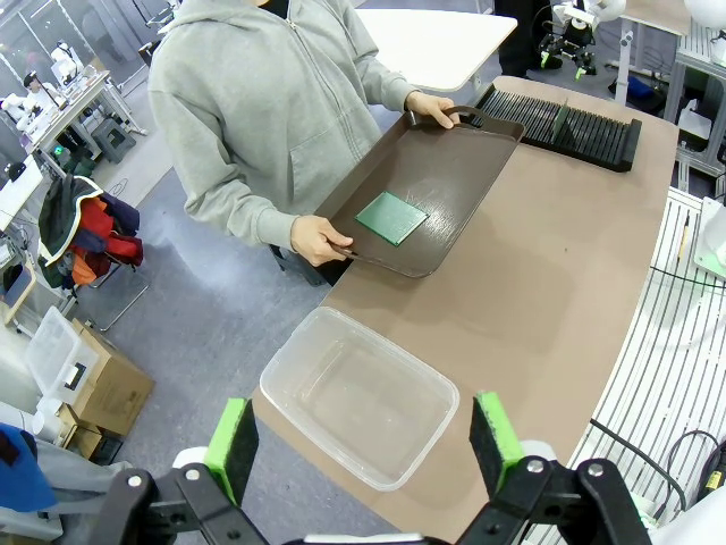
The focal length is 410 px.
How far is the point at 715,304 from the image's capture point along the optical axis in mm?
722

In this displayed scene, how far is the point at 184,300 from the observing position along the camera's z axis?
2.294 meters

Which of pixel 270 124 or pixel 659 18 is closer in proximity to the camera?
pixel 270 124

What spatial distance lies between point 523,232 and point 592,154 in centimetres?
29.5

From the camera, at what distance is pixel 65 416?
5.269ft

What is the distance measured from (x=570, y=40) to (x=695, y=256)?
2.081 ft

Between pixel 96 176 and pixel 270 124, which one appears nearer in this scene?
pixel 270 124

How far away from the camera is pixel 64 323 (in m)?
1.721

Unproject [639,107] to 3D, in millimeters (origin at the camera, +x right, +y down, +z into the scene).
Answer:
(1743, -1079, 2015)

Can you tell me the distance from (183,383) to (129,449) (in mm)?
502

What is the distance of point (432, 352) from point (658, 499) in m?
0.575

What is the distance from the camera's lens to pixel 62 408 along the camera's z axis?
1642 millimetres

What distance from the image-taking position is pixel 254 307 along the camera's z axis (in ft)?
6.892

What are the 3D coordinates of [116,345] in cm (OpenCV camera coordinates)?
(-159.0, 43.5, 227.2)

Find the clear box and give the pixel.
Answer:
[363, 399]

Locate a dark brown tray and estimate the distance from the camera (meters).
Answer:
(453, 169), 0.741 meters

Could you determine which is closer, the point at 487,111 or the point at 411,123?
the point at 411,123

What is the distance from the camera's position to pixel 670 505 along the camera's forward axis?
0.551 metres

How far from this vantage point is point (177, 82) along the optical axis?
60.9 cm
